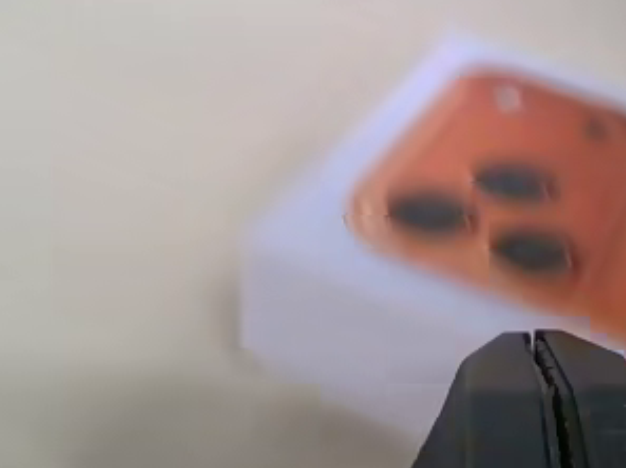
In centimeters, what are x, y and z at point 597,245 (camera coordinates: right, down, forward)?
(4.7, 0.2, 13.1)

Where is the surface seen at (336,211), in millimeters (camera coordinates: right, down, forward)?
(4, -3, 136)

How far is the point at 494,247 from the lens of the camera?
0.427 feet

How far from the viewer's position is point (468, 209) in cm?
13.7

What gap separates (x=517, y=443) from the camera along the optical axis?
0.067m

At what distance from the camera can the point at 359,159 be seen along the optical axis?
0.146 metres

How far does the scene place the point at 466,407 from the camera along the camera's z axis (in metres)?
0.072

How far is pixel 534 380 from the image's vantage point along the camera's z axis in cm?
7.5

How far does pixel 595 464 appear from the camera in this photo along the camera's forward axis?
2.49 inches

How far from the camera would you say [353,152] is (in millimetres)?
147

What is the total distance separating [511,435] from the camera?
0.221 feet
